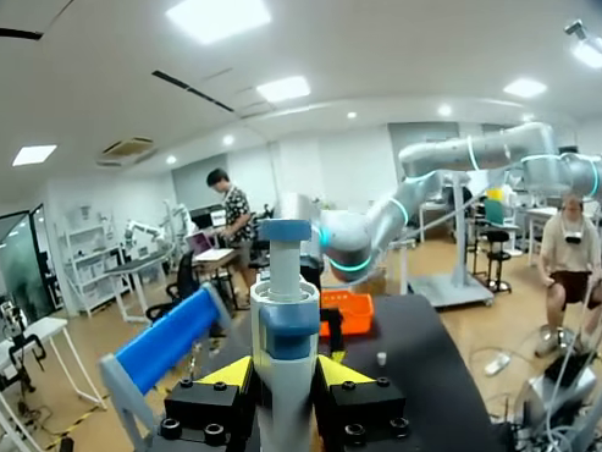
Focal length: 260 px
How far does the camera sit from the small white stopper @ [380, 354]?
From the lens, the small white stopper @ [380, 354] is about 0.5 meters away.
Report the depth value at the spot at [198, 196].
The distance from the camera to the spot at [198, 196] is 6.2 meters.
How far into the scene is the spot at [373, 293], counting from the camera?
The spot at [373, 293] lies at roughly 2.6 meters from the camera.
farther from camera: the spot at [486, 332] or the spot at [143, 249]?
Between the spot at [486, 332] and the spot at [143, 249], the one lying at greater depth is the spot at [143, 249].
